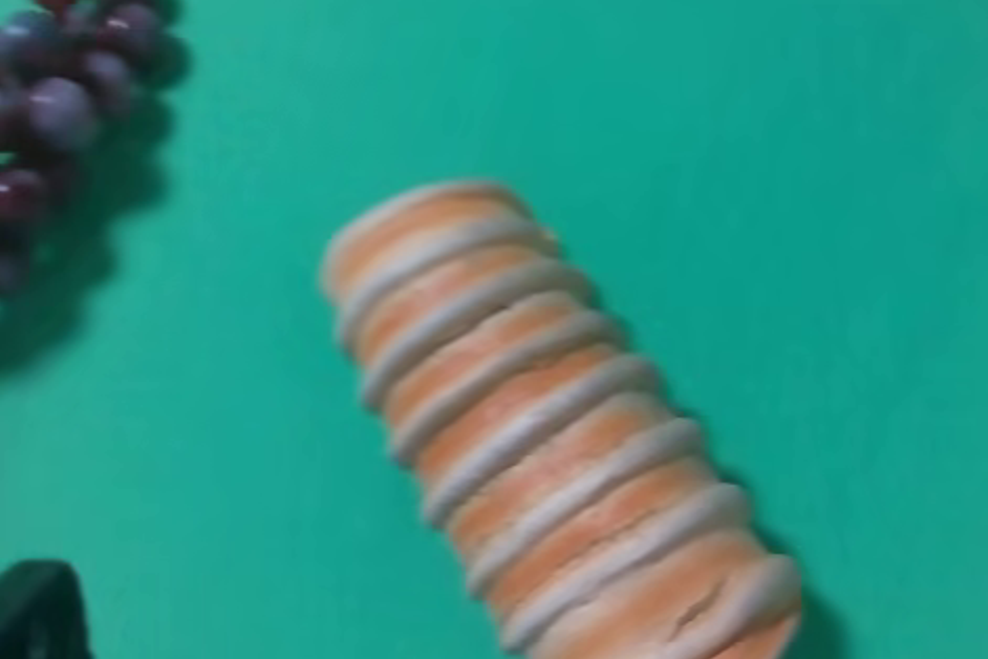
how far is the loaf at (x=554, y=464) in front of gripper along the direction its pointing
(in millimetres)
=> 140 millimetres in the pointing direction.
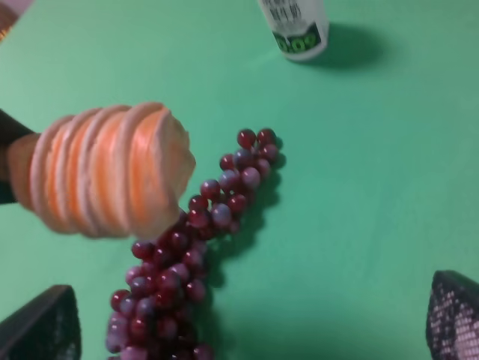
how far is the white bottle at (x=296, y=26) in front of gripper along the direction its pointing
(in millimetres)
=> 387 millimetres in the pointing direction.
